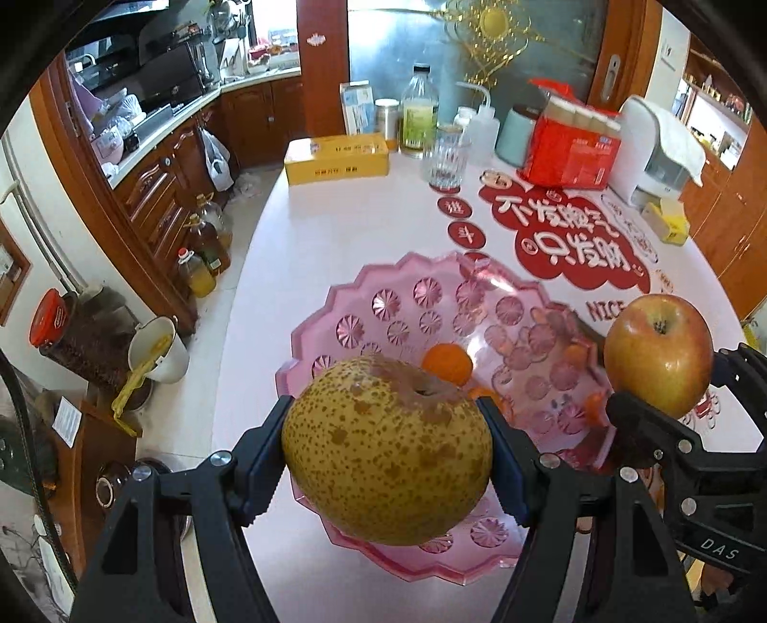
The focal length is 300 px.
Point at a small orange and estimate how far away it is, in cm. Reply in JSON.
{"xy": [448, 362], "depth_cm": 24.7}
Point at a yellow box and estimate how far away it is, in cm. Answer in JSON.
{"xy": [360, 154], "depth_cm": 43.8}
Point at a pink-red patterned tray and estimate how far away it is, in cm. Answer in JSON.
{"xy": [416, 304], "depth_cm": 28.1}
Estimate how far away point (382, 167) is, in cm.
46.2
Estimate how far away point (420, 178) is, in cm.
47.7
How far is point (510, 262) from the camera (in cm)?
36.7
